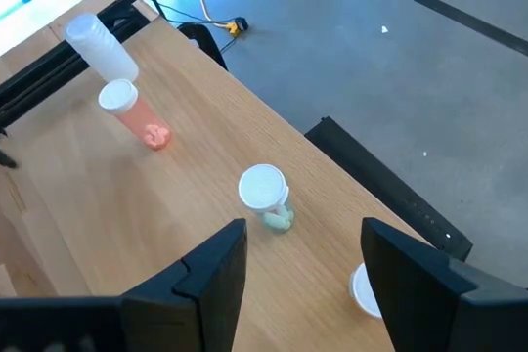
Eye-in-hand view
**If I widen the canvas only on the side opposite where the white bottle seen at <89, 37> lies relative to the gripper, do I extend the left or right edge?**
right

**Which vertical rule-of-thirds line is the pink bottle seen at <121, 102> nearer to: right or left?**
left

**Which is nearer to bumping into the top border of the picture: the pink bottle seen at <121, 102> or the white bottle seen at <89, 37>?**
the white bottle

